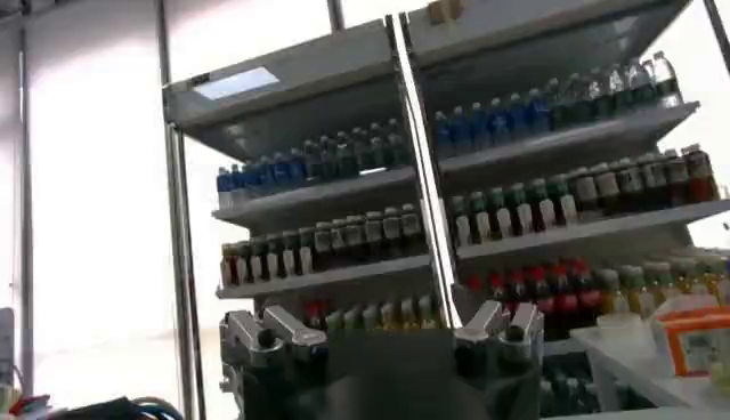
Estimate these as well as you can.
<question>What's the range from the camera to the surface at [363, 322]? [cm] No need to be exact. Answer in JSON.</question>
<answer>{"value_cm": 143}</answer>
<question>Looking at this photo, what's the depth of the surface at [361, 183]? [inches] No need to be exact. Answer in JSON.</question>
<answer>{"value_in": 59}</answer>
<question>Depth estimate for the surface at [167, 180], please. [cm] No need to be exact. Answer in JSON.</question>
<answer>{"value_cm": 242}</answer>
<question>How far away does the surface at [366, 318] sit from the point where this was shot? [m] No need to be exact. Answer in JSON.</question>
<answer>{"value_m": 1.40}</answer>
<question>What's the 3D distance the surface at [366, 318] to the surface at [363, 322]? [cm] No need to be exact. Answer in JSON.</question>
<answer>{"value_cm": 3}</answer>
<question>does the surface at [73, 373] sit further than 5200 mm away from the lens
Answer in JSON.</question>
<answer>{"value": false}</answer>
